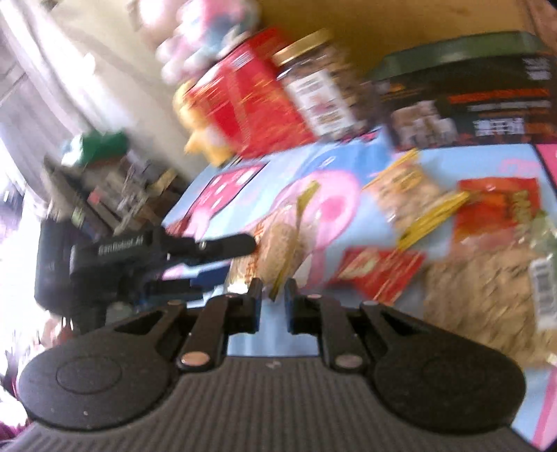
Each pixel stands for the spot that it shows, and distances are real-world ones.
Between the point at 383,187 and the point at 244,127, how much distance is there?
0.315 meters

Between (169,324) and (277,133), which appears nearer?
(169,324)

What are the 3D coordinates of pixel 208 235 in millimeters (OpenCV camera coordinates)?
(-92, 19, 377)

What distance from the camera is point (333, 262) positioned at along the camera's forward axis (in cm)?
20.0

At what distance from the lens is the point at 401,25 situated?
0.859 feet

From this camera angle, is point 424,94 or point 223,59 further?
point 223,59

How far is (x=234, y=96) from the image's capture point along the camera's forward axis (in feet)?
1.286

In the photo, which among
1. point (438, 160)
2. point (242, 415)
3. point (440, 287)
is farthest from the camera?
point (438, 160)

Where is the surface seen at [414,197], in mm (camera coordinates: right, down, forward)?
(103, -18, 166)

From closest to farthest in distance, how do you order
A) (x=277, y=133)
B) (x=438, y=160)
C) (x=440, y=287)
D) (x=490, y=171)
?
(x=440, y=287), (x=490, y=171), (x=438, y=160), (x=277, y=133)

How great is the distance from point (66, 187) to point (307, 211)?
2.670 ft

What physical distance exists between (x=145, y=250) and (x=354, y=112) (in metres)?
0.295

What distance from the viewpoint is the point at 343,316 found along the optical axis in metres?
0.078

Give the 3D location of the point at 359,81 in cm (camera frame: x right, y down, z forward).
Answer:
(12.0, -19.3, 30.2)

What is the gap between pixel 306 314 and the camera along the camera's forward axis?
0.295 ft

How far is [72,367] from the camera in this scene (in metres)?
0.042

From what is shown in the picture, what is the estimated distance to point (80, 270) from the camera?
12.7 centimetres

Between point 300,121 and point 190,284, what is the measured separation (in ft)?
0.932

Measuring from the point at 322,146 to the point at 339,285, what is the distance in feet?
0.798

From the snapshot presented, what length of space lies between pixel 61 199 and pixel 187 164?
1.521 feet

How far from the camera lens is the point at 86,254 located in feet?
0.422

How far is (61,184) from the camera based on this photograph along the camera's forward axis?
25.26 inches

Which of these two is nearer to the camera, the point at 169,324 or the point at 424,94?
the point at 169,324
